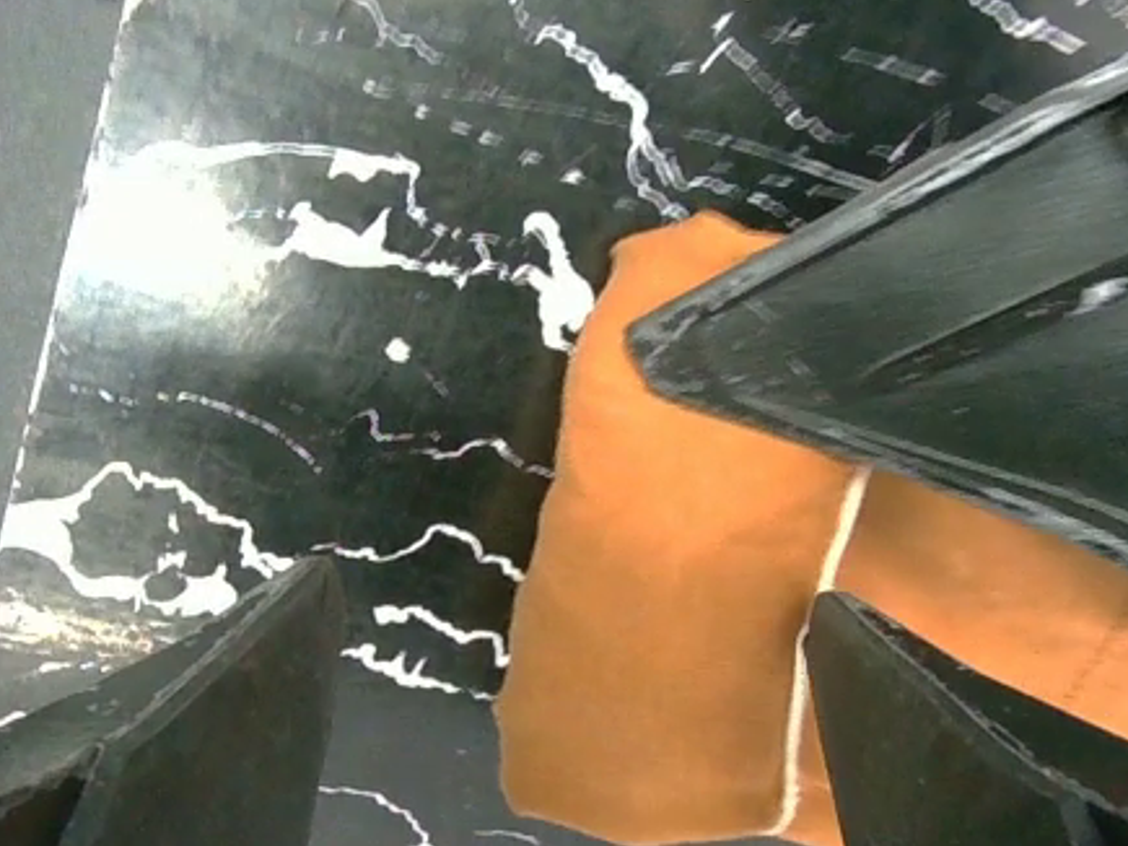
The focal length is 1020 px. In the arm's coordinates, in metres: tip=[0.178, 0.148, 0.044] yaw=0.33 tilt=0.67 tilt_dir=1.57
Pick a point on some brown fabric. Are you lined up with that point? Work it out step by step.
Brown fabric: pixel (688, 530)
Spot straight below the gripper: (554, 597)
Error right in the image ≈ 0.018 m
Error up in the image ≈ 0.011 m
Image right, in the arm's axes = (cos(yaw), sin(yaw)) = (cos(0.33), sin(0.33)) = (0.946, 0.324)
Image up, in the arm's axes = (-sin(yaw), cos(yaw)) = (-0.324, 0.946)
Move = error right × image right + error up × image up = 0.018 × (0.946, 0.324) + 0.011 × (-0.324, 0.946) = (0.013, 0.016) m
Target = tip + move = (0.178, 0.148) + (0.013, 0.016) = (0.191, 0.164) m
Length of the move = √(0.013² + 0.016²) = 0.021 m
Lined up (within 0.02 m)? 0.021 ≥ 0.02, so no
